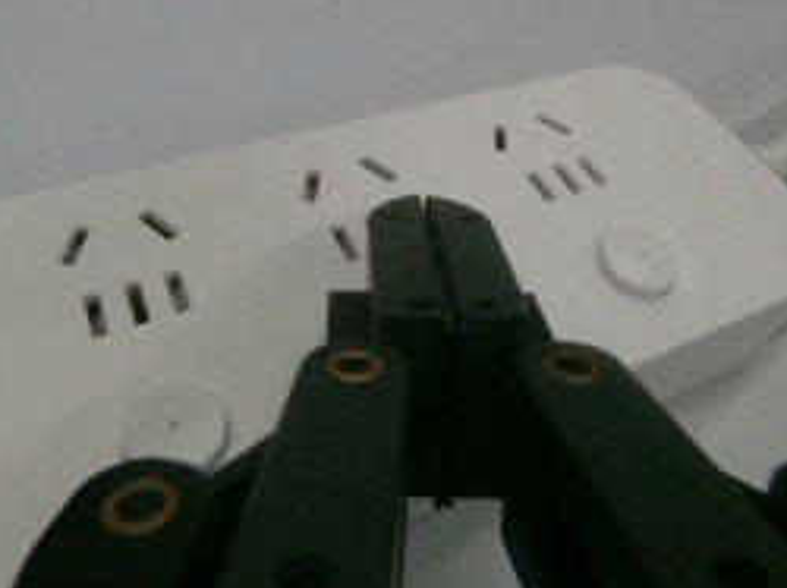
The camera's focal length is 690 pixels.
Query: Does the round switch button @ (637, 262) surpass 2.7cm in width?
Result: No
